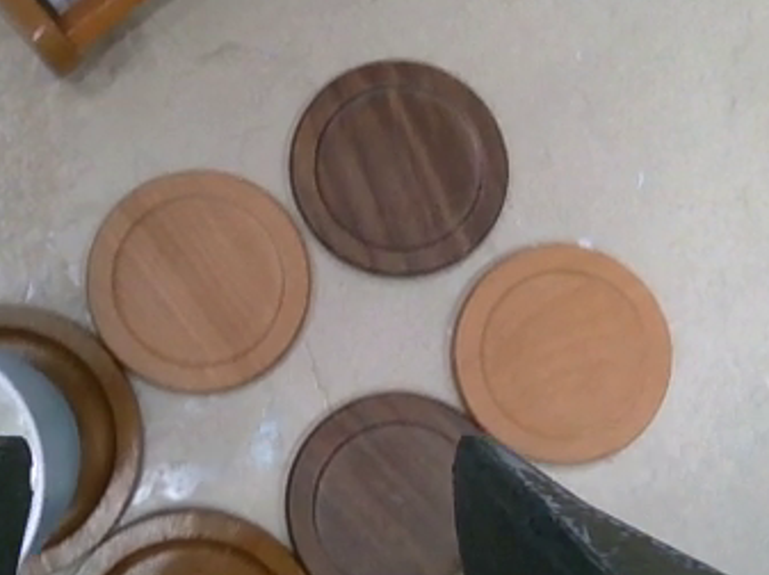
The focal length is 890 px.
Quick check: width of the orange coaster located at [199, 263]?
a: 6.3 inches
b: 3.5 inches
b: 3.5 inches
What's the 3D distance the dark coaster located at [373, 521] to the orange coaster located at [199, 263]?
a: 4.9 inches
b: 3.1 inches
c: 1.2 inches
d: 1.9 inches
a: 4.9 inches
